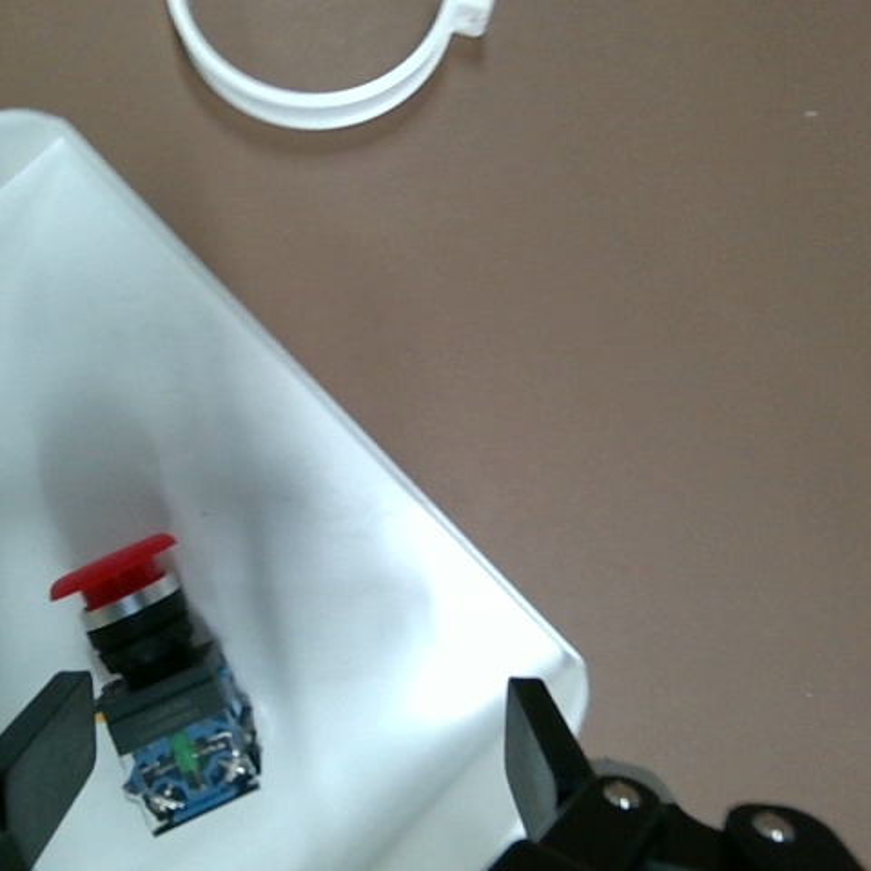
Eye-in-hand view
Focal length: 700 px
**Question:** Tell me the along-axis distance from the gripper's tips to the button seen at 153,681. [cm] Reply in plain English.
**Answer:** Close to 4.3 centimeters.

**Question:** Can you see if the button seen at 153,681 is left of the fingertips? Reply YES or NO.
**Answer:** YES

